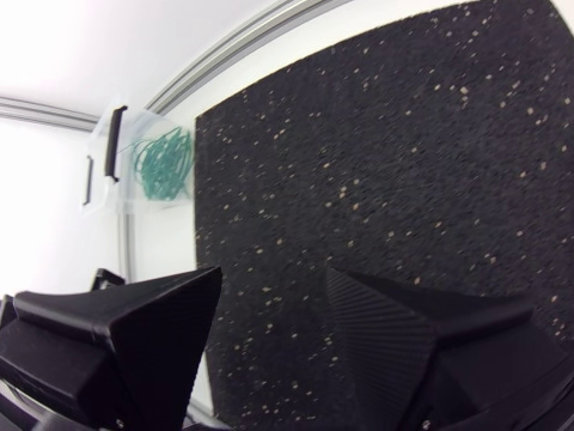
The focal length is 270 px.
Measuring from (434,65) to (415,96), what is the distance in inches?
1.68

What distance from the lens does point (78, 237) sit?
57.2 centimetres

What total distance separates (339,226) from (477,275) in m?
0.151

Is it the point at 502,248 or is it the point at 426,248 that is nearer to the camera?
the point at 502,248

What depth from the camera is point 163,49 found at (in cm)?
41.3

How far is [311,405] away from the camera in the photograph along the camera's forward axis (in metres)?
0.288

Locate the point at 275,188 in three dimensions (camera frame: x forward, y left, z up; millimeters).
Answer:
(338, 14, 34)

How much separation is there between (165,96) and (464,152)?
575 millimetres

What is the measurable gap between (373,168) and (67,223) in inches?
28.74

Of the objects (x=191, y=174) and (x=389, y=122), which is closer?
(x=389, y=122)

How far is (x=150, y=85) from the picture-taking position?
0.525 metres

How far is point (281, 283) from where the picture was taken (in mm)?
326

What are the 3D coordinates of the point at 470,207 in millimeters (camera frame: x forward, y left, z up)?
(200, -161, 5)

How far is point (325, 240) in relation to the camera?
0.956 ft

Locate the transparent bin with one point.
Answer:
[123, 193]

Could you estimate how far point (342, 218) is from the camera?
0.280 m

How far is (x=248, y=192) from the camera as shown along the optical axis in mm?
368
